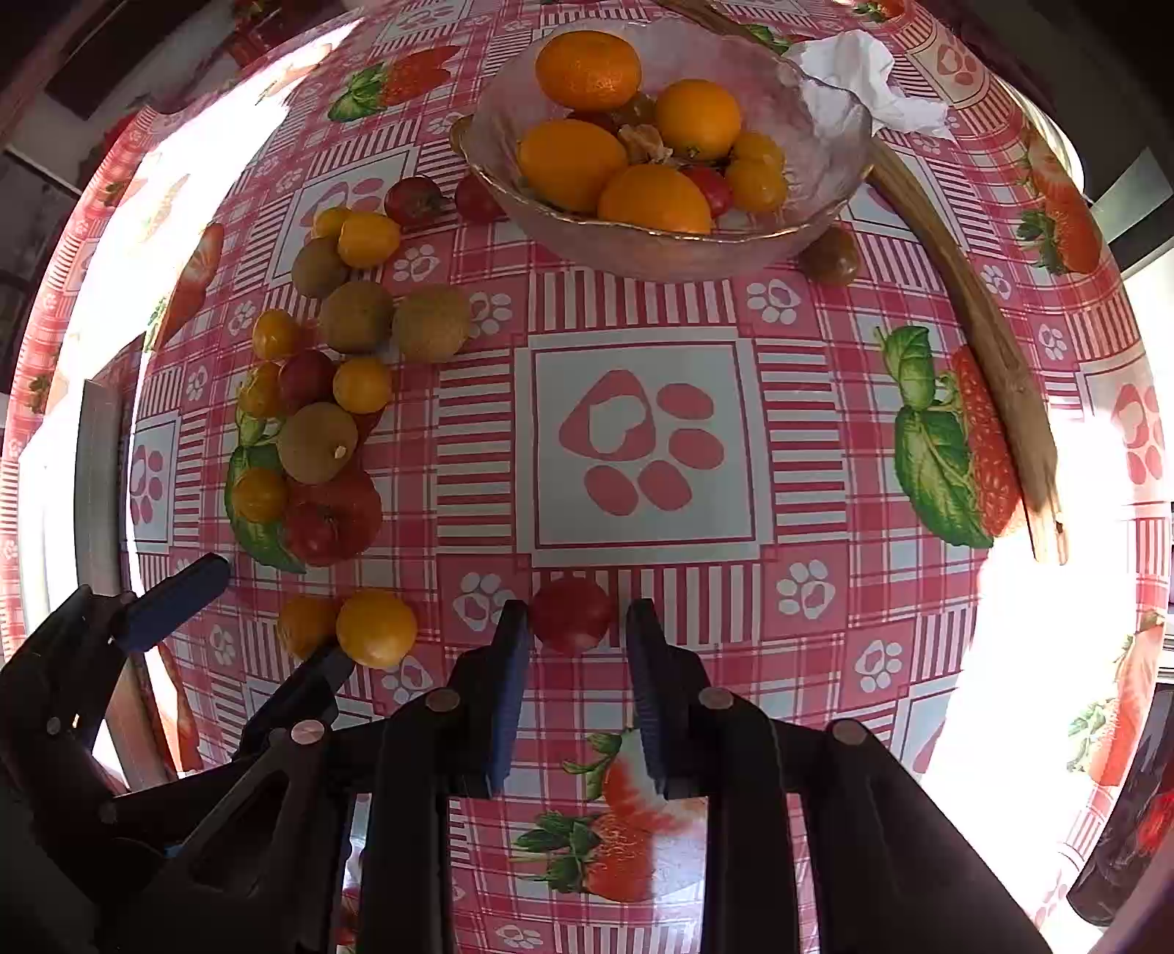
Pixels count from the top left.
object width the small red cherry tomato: 2.3 cm
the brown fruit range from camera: 11.5 cm
